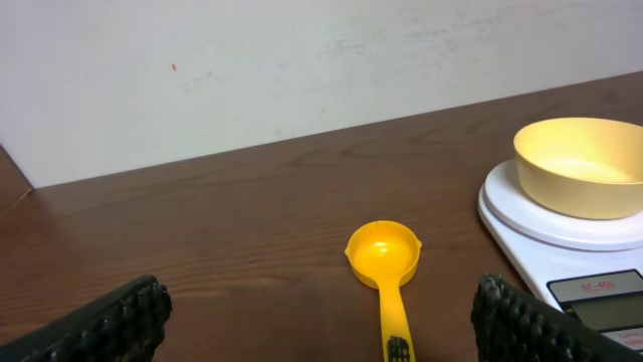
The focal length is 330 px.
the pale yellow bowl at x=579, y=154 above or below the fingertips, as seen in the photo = above
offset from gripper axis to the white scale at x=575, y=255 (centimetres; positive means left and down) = (-20.2, 9.5)
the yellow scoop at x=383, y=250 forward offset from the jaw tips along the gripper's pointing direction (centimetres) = 18.9
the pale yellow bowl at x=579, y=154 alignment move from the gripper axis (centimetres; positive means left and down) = (-25.8, 4.6)
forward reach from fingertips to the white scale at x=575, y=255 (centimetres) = 13.5
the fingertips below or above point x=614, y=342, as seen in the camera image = above
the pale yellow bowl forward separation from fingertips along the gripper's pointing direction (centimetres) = 23.4
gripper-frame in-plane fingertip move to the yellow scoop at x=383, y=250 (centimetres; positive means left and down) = (-5.9, 13.1)
